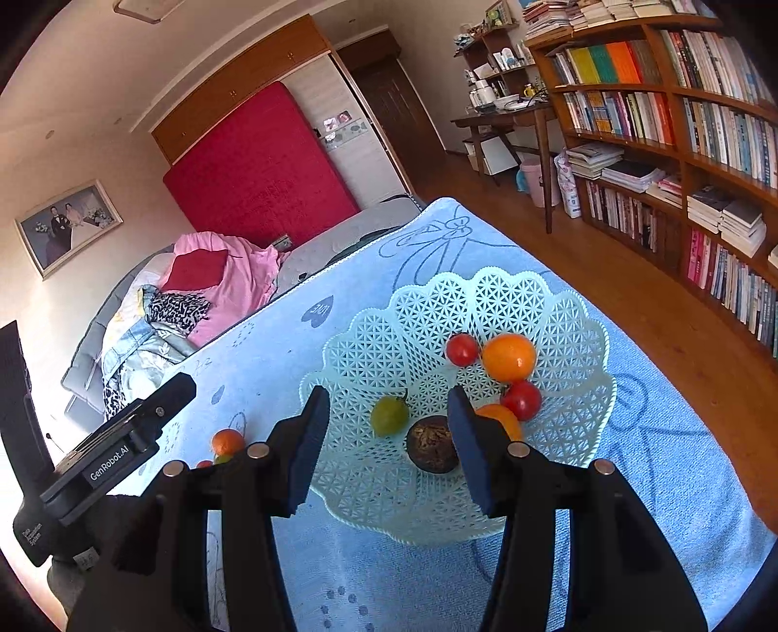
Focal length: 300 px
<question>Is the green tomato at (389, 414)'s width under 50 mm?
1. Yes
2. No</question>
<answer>1</answer>
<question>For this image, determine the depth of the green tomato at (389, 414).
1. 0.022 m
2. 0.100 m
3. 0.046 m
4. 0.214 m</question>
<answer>4</answer>
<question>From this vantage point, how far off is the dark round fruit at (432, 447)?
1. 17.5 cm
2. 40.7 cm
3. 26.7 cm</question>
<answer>1</answer>
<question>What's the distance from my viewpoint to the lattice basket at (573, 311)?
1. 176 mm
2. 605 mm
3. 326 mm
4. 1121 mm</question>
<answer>1</answer>
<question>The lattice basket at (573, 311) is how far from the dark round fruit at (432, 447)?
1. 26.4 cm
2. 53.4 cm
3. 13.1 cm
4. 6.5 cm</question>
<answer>3</answer>
